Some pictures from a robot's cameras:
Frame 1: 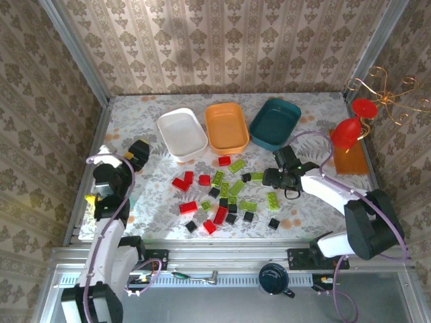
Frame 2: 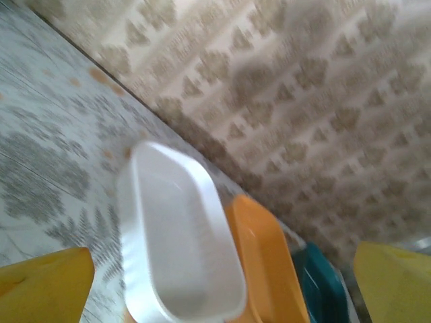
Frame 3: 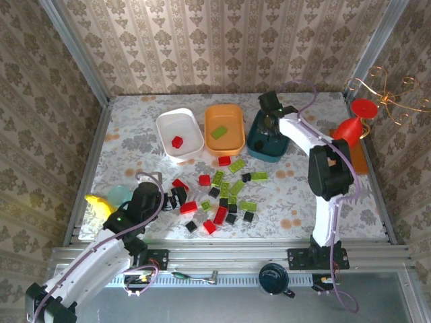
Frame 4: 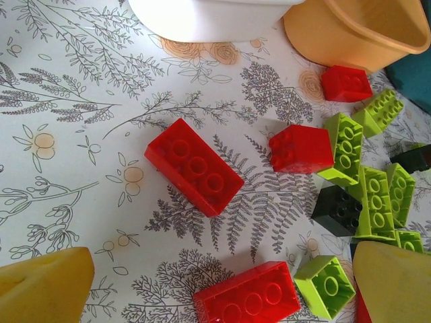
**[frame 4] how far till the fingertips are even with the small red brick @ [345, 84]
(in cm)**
20.9

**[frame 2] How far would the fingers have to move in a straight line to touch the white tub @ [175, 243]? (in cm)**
31.9

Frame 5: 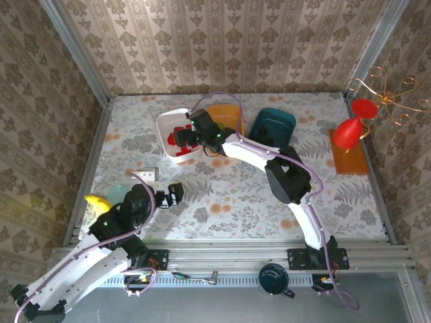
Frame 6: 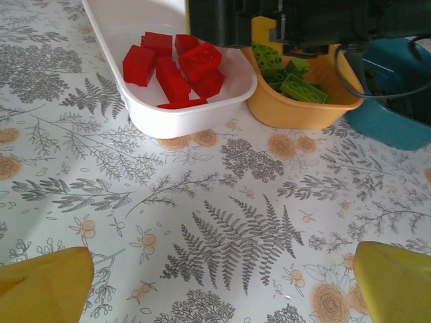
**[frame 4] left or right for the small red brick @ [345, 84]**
right

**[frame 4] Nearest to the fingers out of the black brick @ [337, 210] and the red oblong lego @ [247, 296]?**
red oblong lego

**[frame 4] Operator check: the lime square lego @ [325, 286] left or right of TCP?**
right

